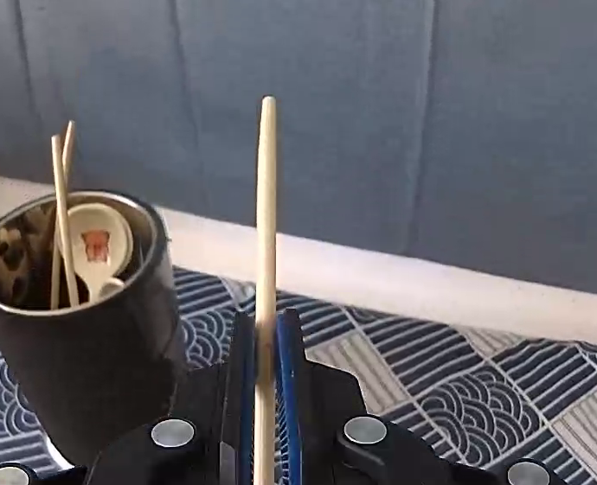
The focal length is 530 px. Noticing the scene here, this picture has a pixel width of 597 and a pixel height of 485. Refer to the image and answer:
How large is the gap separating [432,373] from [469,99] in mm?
204

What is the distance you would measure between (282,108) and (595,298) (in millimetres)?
329

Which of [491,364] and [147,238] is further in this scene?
[491,364]

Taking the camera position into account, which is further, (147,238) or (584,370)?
(584,370)

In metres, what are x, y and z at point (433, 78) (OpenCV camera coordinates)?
(0.100, -0.118, 0.368)

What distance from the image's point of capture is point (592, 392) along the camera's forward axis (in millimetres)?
360

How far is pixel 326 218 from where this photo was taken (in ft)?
1.576

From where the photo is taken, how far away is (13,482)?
0.213ft

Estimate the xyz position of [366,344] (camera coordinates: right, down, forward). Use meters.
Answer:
(0.053, 0.080, 0.409)

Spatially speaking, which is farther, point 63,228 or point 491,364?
point 491,364

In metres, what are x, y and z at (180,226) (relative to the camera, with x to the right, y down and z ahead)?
(-0.117, -0.015, 0.523)

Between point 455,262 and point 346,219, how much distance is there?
0.347ft

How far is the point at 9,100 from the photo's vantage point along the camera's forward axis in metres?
0.526

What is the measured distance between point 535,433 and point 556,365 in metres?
0.066

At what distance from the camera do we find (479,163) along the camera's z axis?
39.7 centimetres

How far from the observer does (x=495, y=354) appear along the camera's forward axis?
1.302 feet

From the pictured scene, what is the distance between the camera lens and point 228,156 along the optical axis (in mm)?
474

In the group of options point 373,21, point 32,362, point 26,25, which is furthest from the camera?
point 26,25

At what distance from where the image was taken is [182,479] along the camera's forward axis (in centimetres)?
7.6

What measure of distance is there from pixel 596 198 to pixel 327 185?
22.9cm

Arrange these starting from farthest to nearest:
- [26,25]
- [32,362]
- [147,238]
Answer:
[26,25] → [147,238] → [32,362]

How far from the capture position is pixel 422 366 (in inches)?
15.54

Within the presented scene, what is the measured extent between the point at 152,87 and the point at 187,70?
0.044m
